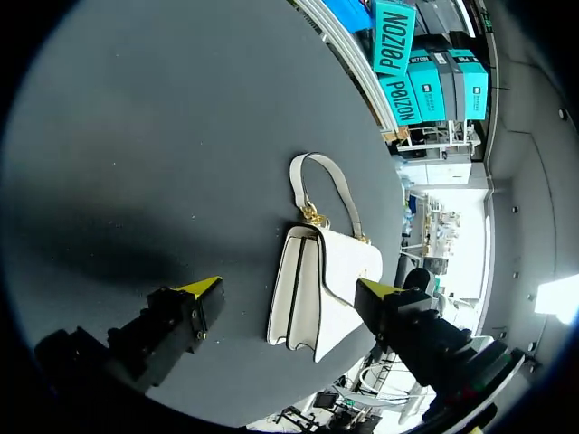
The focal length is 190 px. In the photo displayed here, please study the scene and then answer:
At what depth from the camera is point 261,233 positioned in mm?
179

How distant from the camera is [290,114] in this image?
0.207 metres

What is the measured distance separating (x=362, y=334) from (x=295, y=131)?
0.510 m

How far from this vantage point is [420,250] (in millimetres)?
3829

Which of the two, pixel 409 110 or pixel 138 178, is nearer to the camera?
pixel 138 178

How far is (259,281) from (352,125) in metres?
0.334

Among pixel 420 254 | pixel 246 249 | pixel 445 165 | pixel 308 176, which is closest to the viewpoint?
pixel 246 249

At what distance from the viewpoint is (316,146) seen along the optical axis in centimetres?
24.5

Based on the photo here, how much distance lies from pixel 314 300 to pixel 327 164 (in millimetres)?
176

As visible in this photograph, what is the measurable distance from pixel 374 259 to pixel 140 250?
0.994 ft

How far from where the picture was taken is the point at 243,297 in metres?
0.163

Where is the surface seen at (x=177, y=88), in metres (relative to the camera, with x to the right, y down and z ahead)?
(-0.089, -0.102, 0.109)

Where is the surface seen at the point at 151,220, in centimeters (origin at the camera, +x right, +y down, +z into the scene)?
(-9.4, 0.3, 10.7)

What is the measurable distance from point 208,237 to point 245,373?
16.4 centimetres

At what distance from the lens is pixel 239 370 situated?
0.152 m

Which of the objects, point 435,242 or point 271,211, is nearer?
point 271,211

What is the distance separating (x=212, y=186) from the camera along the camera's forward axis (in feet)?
0.464

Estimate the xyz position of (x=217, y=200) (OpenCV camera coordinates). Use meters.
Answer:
(-0.057, -0.012, 0.145)

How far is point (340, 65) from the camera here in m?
0.329

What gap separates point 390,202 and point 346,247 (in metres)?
0.440

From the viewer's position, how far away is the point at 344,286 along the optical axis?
0.628 ft

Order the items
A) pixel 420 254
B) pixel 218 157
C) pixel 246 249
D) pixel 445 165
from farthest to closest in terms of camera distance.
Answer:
pixel 420 254, pixel 445 165, pixel 246 249, pixel 218 157

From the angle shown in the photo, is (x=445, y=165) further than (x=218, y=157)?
Yes
